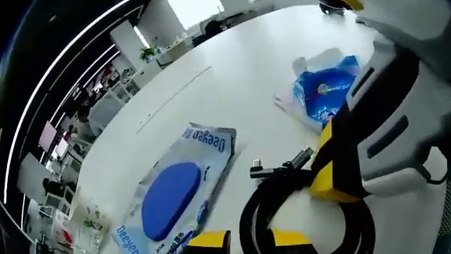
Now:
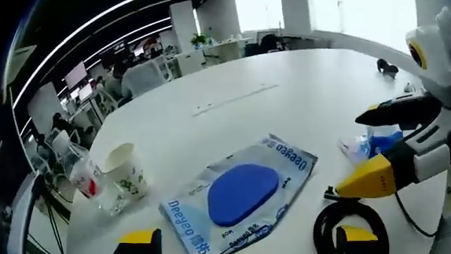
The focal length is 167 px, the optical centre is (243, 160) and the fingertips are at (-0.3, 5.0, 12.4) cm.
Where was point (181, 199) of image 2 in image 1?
[126, 222]
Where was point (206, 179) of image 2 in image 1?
[139, 196]
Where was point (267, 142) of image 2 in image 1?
[186, 133]
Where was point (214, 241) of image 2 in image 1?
out of view
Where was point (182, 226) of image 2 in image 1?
[128, 248]
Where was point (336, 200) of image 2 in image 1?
[265, 178]
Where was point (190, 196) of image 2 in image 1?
[132, 218]
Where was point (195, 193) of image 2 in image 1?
[135, 213]
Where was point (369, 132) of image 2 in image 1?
[298, 70]
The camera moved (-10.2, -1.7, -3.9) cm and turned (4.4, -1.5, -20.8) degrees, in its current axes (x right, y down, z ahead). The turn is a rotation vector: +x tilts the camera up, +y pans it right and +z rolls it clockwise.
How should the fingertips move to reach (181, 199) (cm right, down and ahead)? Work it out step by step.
In image 1: (126, 222)
Lens distortion: too large to triangulate
Estimated depth: about 22.8 cm
Right of the camera: about -9.0 cm
Down from the camera: about 5.7 cm
Offset = (right, down, depth) - fingertips = (-9.0, 5.7, 22.8) - (-0.3, 5.0, 12.4) = (-8.7, 0.7, 10.4) cm
Between the fingers? no
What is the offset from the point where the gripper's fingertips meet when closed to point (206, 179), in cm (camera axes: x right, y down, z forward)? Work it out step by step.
In image 1: (139, 196)
Lens distortion: too large to triangulate
Estimated depth: about 24.9 cm
Right of the camera: about -5.7 cm
Down from the camera: about 2.9 cm
Offset = (right, down, depth) - fingertips = (-5.7, 2.9, 24.9) - (-0.3, 5.0, 12.4) = (-5.4, -2.1, 12.5) cm
Between the fingers? no
